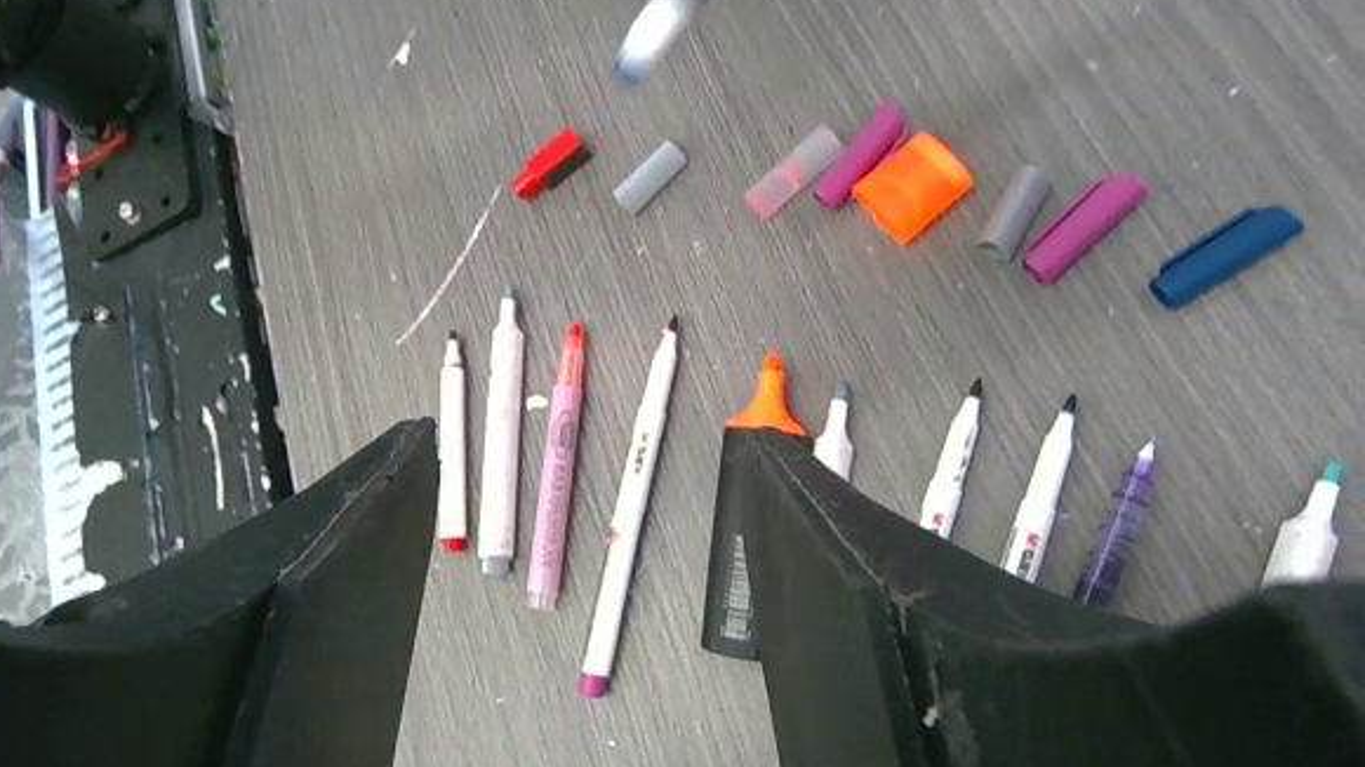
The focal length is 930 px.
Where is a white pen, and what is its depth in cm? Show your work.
Position in the image: (624, 532)
Edges: (590, 694), (669, 322)
Apparent span = sqrt((669 - 590)^2 + (694 - 322)^2) = 380 px
Physical span ≈ 13.2 cm
Depth = focal length * physical span / apparent span = 930 * 13.2 / 380 = 32.3 cm
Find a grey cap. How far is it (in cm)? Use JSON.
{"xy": [1006, 229], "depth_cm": 30.0}
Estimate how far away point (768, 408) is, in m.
0.31
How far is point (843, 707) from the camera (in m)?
0.09
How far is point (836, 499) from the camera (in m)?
0.11
